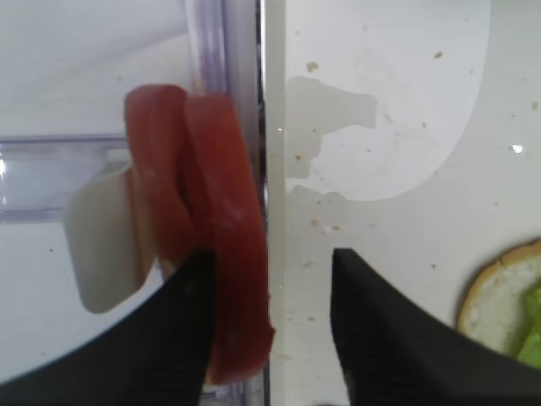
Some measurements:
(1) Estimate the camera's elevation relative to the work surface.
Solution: 15.0 centimeters
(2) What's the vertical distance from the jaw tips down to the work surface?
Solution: 5.1 centimeters
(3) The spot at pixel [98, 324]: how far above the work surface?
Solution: 0.0 centimeters
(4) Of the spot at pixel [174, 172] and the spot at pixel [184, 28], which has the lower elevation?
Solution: the spot at pixel [184, 28]
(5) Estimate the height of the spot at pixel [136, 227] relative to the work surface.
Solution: 5.2 centimeters
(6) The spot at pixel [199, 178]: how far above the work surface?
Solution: 5.2 centimeters
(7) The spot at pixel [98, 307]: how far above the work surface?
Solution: 6.0 centimeters
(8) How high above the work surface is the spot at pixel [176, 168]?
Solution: 5.0 centimeters
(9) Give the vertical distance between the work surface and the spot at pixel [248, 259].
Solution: 6.0 centimeters
